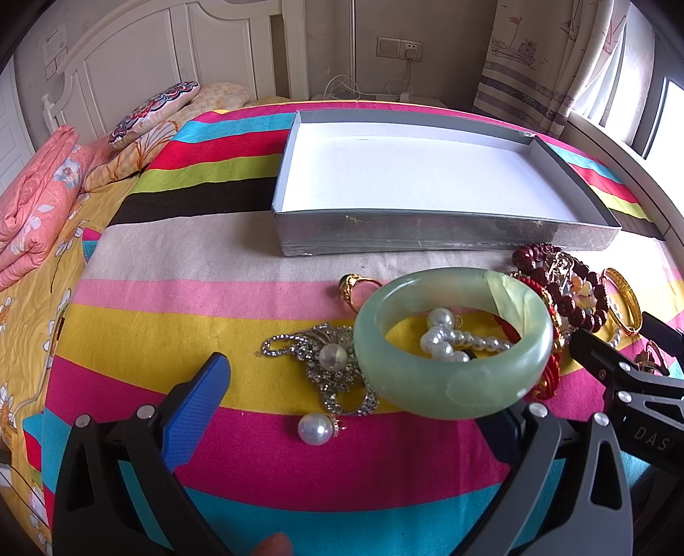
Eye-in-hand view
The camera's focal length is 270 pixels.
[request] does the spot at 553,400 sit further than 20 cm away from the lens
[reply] No
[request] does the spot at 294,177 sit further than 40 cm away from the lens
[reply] No
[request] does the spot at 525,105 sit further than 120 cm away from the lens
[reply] No
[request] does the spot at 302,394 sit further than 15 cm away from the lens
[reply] No
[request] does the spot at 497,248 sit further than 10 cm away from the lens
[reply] Yes
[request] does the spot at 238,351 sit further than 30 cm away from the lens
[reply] No
